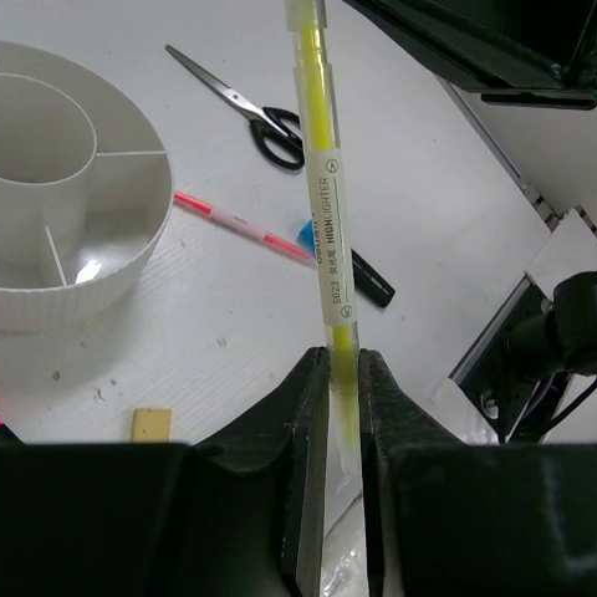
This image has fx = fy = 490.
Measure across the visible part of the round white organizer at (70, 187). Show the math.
True size ≈ 15.0 cm
Opposite edges: (68, 61), (68, 323)
Size in pixels = 323 − 61 = 262 px
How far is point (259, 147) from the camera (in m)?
0.444
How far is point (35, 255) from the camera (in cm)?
28.4
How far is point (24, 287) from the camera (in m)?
0.295
